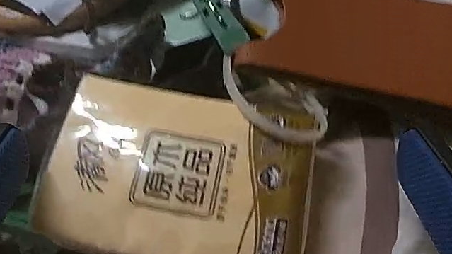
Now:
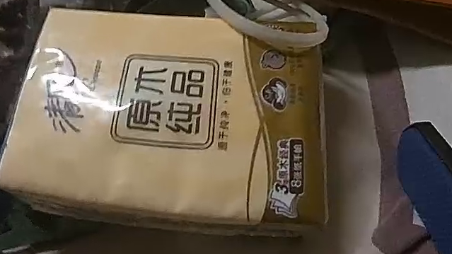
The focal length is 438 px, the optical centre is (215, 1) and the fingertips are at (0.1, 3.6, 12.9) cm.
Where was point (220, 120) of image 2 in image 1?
[221, 195]
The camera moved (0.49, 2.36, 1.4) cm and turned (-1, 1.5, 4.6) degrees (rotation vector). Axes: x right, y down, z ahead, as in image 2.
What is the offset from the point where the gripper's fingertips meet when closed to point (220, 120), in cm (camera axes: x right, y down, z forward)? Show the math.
In image 1: (221, 195)
Lens distortion: too large to triangulate
Depth ≈ 9.2 cm
Right of the camera = (x − centre x) × depth ÷ focal length = (220 − 215) × 9.2 ÷ 438 = 0.1 cm
Down from the camera = (y − centre y) × depth ÷ focal length = (120 − 1) × 9.2 ÷ 438 = 2.5 cm
Offset = (right, down, depth) − fingertips = (0.1, 2.5, 9.2) − (0.1, 3.6, 12.9) = (0.0, -1.1, -3.7) cm
Between the fingers? no
